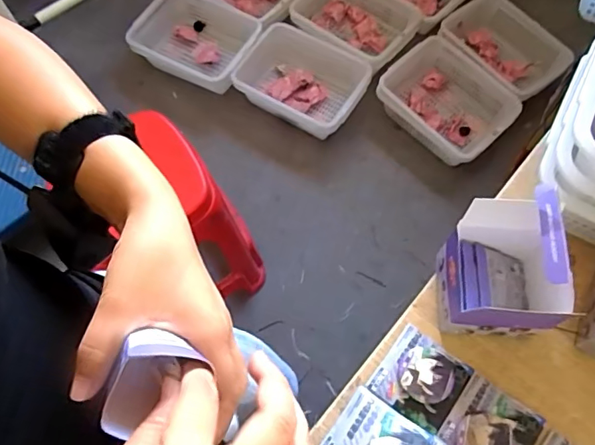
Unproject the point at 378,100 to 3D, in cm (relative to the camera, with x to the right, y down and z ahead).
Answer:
(24.5, -36.6, 149.8)

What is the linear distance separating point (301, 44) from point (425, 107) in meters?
0.418

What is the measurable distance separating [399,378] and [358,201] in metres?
0.929

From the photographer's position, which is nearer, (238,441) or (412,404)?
(238,441)

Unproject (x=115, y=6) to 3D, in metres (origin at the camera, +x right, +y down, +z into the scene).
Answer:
(-0.679, -0.810, 1.888)

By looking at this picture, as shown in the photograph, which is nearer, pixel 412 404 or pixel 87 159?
pixel 87 159

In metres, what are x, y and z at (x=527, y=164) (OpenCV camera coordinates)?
(0.292, -0.074, 0.633)

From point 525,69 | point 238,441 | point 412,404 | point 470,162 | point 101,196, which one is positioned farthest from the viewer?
point 525,69

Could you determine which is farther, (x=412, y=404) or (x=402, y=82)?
(x=402, y=82)

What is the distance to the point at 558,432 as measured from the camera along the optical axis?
0.500 meters

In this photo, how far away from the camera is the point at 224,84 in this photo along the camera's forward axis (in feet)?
4.916

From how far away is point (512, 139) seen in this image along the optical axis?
4.432 feet

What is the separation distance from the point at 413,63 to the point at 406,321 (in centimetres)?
116.2

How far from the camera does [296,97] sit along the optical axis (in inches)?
59.09

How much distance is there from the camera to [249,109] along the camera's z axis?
5.006 ft

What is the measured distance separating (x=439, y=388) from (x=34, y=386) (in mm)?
381

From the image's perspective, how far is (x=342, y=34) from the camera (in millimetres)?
1626

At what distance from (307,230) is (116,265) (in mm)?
1123

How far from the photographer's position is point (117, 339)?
248mm

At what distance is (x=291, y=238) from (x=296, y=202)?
10.7 centimetres

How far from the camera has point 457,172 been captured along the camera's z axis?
4.613ft

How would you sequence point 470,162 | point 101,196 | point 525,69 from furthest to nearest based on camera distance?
point 525,69 > point 470,162 > point 101,196

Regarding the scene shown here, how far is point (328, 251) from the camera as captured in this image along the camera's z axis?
1.349 meters
